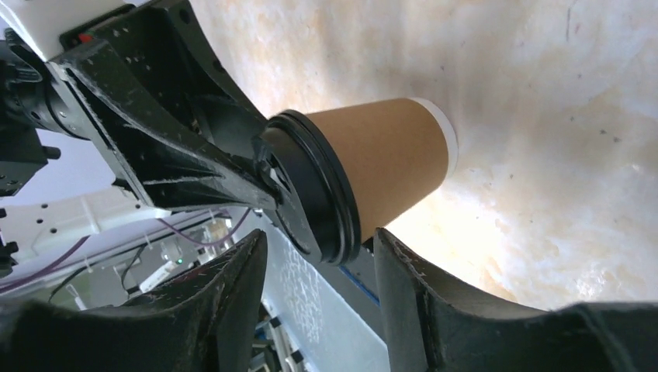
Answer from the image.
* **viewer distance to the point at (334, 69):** 11 in
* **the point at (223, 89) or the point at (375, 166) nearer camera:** The point at (375, 166)
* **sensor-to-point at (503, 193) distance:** 7 in
